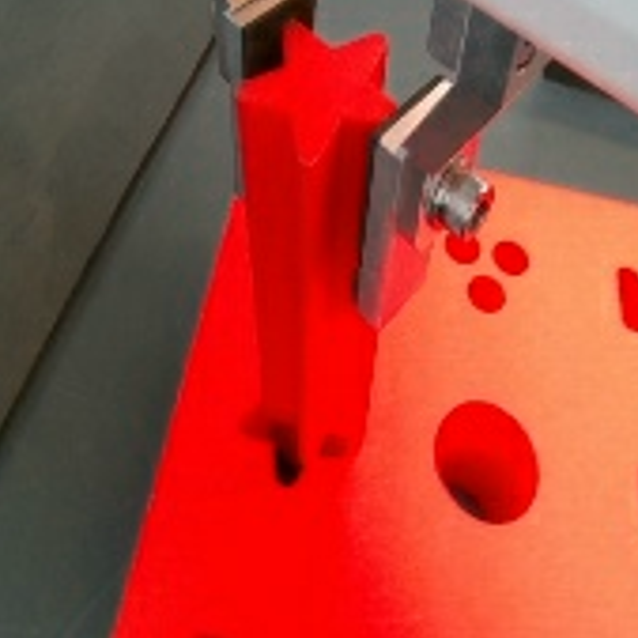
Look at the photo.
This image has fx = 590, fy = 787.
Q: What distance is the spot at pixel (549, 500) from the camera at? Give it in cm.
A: 20.0 centimeters
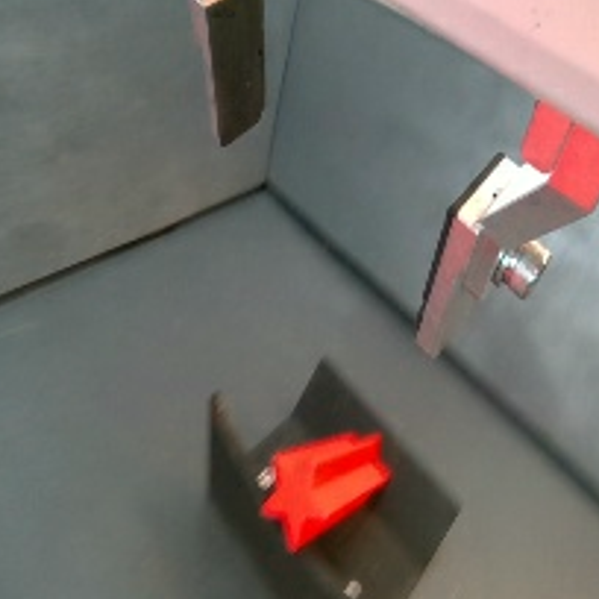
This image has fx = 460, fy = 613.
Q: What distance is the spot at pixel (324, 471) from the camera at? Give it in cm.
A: 23.5 centimeters
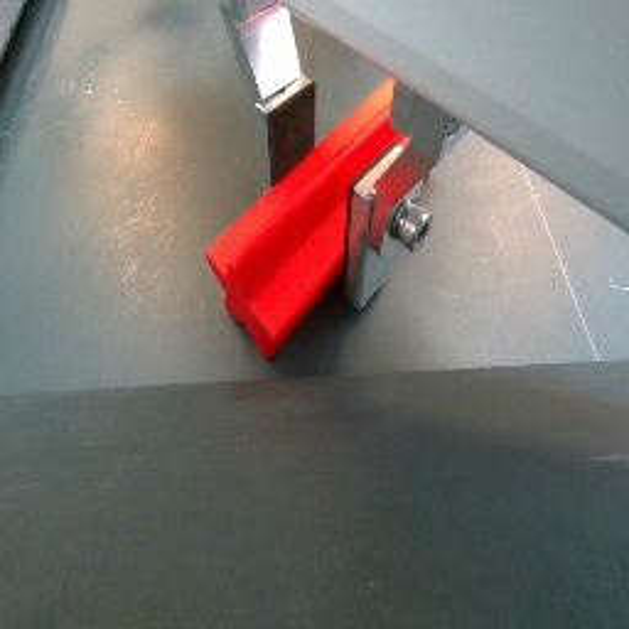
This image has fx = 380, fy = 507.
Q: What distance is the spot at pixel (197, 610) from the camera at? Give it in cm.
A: 4.9 centimeters
